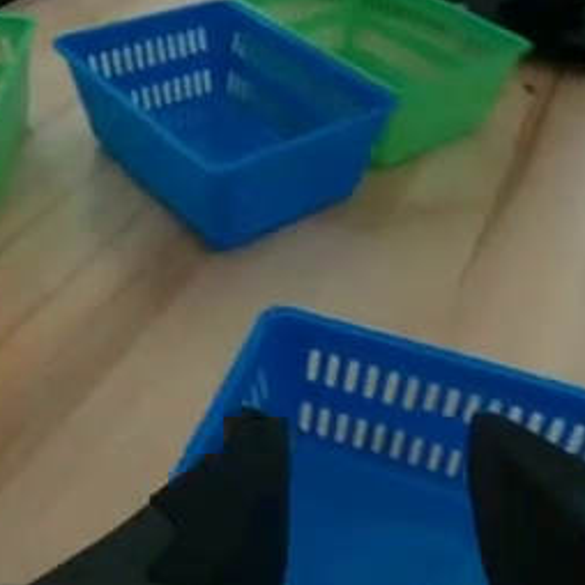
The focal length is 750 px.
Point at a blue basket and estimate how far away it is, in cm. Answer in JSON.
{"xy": [236, 120], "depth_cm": 46.5}
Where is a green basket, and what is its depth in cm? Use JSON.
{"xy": [404, 38], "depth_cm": 52.8}
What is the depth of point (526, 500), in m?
0.084
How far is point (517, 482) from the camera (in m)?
0.087
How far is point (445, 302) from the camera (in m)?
0.362
